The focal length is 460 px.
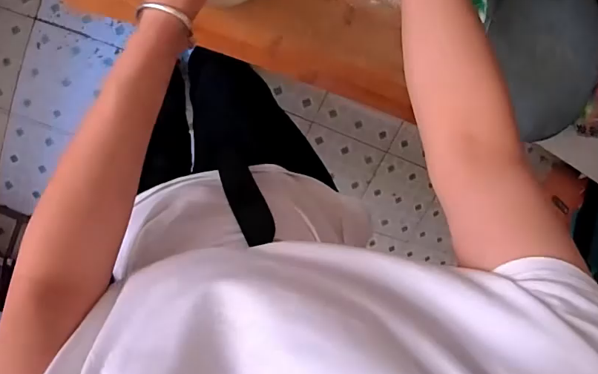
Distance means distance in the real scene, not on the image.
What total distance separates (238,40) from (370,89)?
179 mm

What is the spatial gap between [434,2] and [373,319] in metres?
0.255

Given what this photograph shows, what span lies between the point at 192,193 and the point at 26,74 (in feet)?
3.308

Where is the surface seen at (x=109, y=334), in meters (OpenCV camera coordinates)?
(-0.107, 0.088, 0.238)

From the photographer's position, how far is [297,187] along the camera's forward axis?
47.2cm

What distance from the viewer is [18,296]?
270mm

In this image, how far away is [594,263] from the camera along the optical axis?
5.091ft

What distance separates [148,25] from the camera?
0.330 metres

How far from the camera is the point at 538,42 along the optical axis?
55.4 cm

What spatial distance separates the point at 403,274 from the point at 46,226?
24.2 centimetres

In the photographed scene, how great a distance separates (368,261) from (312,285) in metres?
0.046

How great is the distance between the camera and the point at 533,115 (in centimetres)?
60.0

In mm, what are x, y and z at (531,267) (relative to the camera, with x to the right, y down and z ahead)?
(133, 47, 233)

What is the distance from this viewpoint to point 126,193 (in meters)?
0.341

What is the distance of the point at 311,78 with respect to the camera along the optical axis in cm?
54.5

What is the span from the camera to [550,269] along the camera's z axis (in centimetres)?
22.6

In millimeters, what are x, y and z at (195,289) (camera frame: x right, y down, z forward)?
(-59, 60, 256)
